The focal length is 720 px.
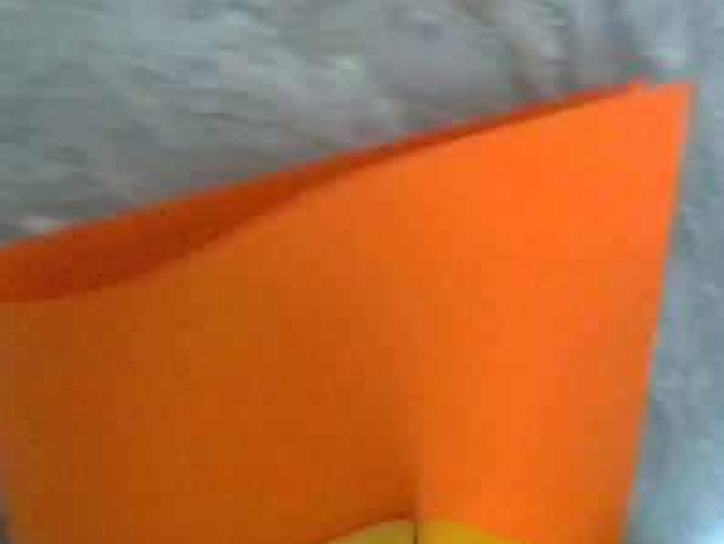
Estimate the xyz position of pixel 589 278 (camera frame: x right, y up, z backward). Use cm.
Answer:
(3.6, -0.1, -11.1)

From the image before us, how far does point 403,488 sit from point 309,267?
34mm

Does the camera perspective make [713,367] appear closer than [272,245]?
No

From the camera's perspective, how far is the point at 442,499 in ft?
0.315

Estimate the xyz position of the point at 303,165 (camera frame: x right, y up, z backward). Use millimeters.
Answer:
(-6, 10, -70)

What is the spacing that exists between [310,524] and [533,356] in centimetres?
4.3

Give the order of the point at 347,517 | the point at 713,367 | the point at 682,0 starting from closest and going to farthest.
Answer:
the point at 347,517, the point at 682,0, the point at 713,367

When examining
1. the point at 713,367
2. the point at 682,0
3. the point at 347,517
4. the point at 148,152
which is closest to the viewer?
the point at 148,152

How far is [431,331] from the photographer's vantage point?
0.088 metres

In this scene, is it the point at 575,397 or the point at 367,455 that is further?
the point at 575,397

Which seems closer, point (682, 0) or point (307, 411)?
point (307, 411)

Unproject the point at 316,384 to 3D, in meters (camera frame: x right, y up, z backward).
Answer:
(-0.005, -0.012, -0.077)

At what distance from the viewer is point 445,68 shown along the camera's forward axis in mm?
80

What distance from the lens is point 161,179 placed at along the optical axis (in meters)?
0.062

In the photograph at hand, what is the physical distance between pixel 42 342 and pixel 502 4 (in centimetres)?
6.1

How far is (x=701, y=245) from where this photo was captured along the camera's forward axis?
5.28 inches

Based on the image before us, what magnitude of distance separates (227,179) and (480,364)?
0.046m

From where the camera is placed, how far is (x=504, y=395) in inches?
4.00

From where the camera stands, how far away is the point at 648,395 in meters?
0.135

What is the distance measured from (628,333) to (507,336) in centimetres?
3.7

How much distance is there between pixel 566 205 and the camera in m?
0.101

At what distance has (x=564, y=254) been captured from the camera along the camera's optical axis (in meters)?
0.104

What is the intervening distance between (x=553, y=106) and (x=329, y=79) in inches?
1.47
